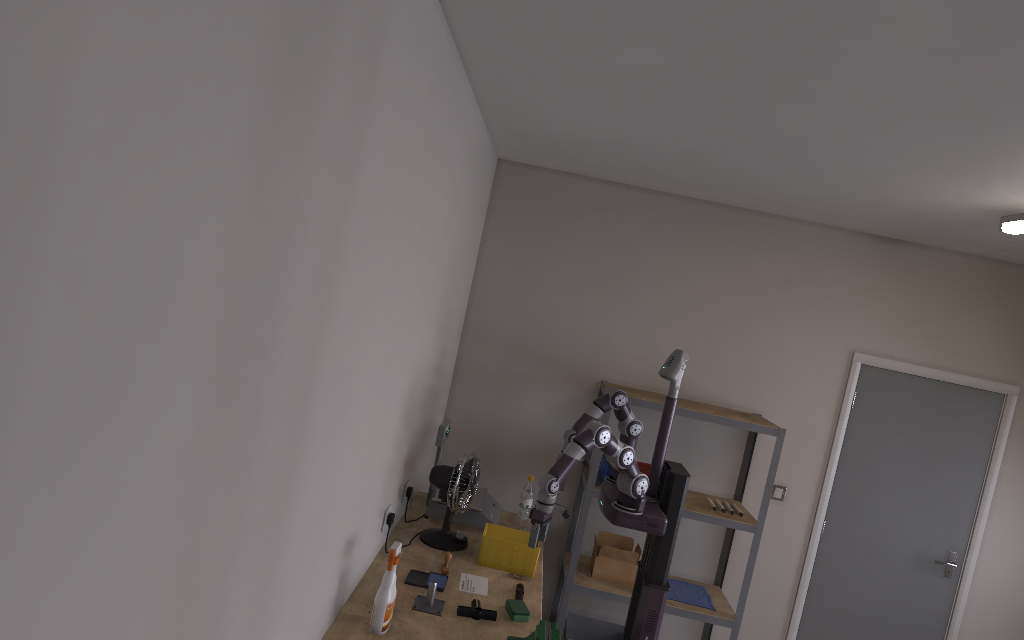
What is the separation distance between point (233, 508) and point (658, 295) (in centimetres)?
295.9

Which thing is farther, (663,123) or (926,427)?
(926,427)

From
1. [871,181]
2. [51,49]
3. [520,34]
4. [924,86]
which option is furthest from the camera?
[871,181]

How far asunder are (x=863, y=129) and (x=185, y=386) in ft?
6.577

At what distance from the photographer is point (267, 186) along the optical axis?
986mm

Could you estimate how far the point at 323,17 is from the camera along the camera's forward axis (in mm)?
1055

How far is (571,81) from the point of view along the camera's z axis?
7.097 feet

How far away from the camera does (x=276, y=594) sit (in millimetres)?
1443

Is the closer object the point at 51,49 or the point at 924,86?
the point at 51,49

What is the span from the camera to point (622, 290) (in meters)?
3.753

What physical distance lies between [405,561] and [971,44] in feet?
7.672

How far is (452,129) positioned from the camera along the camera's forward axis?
7.502ft

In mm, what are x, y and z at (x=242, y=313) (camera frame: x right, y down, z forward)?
(-399, -10, 993)

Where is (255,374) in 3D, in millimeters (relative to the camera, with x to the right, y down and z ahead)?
(-416, 88, 1087)

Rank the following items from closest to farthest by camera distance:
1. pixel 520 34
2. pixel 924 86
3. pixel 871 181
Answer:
pixel 924 86, pixel 520 34, pixel 871 181

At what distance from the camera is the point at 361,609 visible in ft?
7.059

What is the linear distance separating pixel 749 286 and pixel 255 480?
312.3cm

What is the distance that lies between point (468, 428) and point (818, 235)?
2222mm

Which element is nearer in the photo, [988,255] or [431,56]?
[431,56]

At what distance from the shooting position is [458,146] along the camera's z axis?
246.8 centimetres

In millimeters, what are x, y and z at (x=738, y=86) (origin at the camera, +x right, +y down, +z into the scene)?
(642, -661, 1898)

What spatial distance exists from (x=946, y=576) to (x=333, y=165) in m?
4.070

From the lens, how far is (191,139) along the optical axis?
30.25 inches
